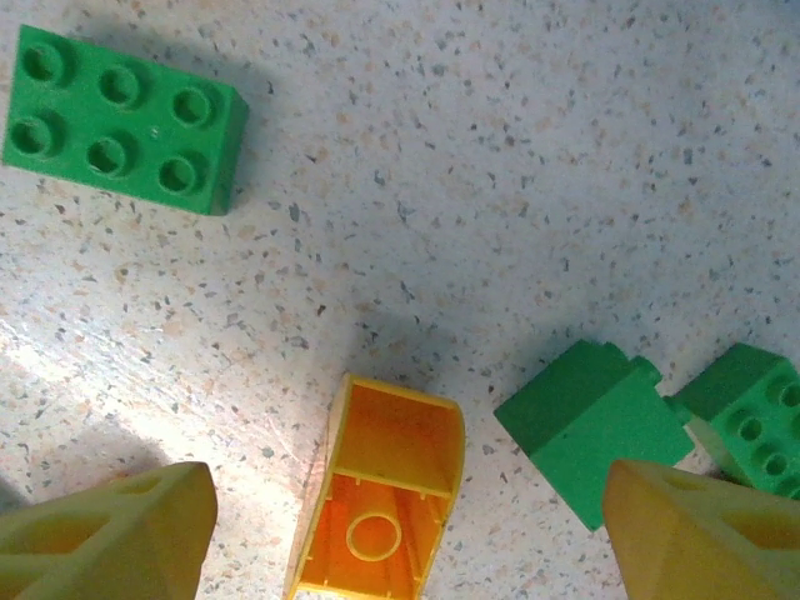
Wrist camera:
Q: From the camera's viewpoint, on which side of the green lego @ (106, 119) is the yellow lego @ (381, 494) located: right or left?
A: right
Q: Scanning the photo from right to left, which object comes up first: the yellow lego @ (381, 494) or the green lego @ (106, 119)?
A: the yellow lego
